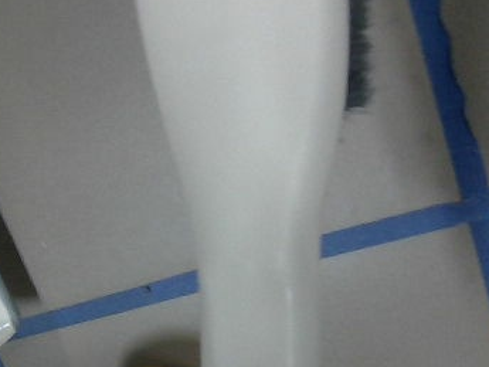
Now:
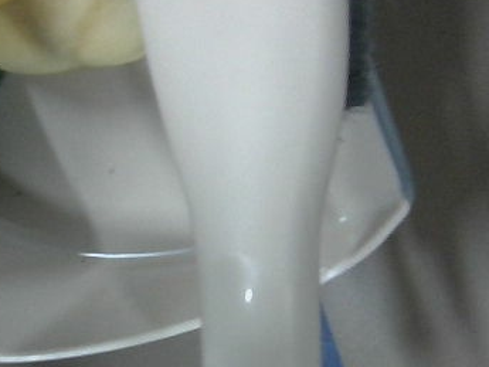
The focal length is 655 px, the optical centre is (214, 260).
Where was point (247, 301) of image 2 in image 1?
moved
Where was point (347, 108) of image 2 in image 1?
on the gripper
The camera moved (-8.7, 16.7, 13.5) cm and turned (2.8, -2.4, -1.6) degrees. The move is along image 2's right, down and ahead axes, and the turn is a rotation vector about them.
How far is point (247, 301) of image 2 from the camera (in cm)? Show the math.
Same point in image 1: it moved, so can't triangulate
Depth: about 12.1 cm
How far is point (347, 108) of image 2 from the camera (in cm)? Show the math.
Same point in image 1: it moves with the camera, so can't triangulate
Depth: about 13.0 cm
